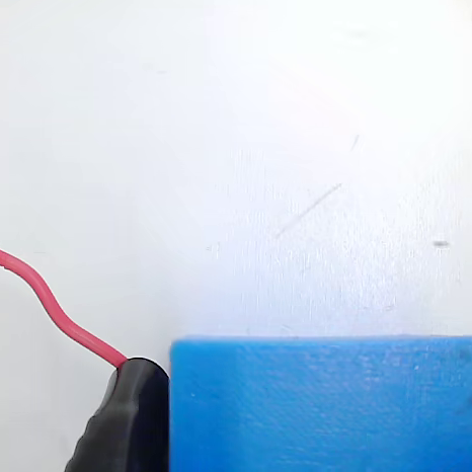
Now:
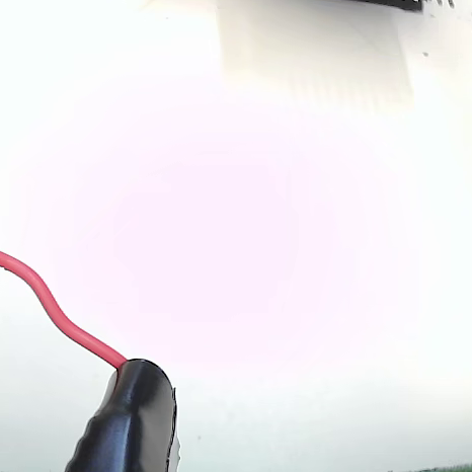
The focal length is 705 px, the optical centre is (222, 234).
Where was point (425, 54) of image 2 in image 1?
out of view
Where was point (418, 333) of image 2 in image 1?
out of view
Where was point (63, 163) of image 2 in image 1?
[408, 241]
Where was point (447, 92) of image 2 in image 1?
out of view
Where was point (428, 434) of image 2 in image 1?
out of view
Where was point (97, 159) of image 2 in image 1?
[463, 232]
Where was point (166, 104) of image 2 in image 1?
out of view
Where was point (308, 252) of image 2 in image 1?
out of view
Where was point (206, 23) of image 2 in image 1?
out of view
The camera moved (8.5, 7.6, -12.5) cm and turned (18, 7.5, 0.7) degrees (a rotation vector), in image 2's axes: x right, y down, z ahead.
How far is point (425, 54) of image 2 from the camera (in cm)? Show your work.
Match in image 1: out of view, so can't triangulate
Estimated depth ≈ 32.6 cm
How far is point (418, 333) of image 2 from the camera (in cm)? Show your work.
Match in image 1: out of view, so can't triangulate
Estimated depth ≈ 25.9 cm
